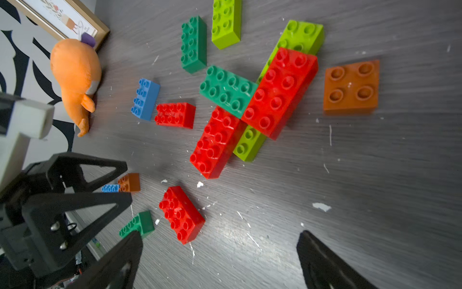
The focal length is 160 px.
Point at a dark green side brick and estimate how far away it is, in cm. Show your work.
Location: (193, 28)
Edge pixels: (182, 44), (206, 44)
Size in pixels = 206 - 182 = 24 px
Physical size ≈ 3.5 cm
Distance = focal length · physical size / size in pixels = 160 · 3.5 / 24 = 23.3 cm
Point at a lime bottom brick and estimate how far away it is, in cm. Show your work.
Location: (252, 140)
Edge pixels: (240, 139), (258, 150)
Size in pixels = √((258 - 240)² + (150 - 139)²) = 21 px
Physical size ≈ 2.2 cm
Distance = focal length · physical size / size in pixels = 160 · 2.2 / 21 = 16.8 cm
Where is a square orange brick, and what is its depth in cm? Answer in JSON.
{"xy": [352, 80], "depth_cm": 11.9}
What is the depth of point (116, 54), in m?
0.443
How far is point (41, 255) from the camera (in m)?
0.145
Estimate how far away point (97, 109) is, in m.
0.481
